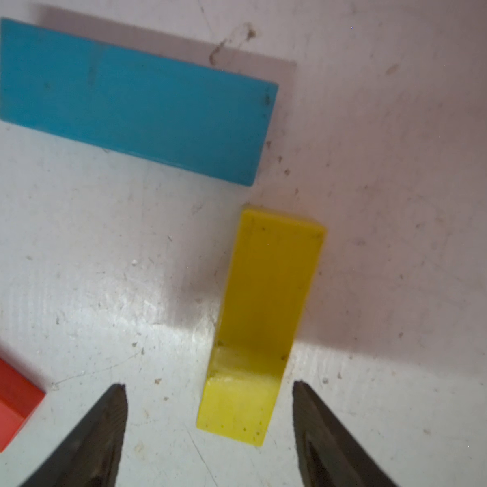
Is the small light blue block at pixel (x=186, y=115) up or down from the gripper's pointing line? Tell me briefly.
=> Move the gripper up.
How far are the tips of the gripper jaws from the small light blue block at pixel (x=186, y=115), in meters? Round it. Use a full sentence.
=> Measured at the fingertips, my distance to the small light blue block at pixel (x=186, y=115) is 0.09 m.
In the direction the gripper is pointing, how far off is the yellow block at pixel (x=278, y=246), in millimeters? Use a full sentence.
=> The axial distance from the jaws to the yellow block at pixel (x=278, y=246) is 20 mm.
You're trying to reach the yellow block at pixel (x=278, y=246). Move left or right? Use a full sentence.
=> Horizontally, the yellow block at pixel (x=278, y=246) is offset from the gripper to the right.
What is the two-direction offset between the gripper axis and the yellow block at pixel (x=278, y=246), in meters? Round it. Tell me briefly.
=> It's 0.02 m to the right and 0.05 m up.
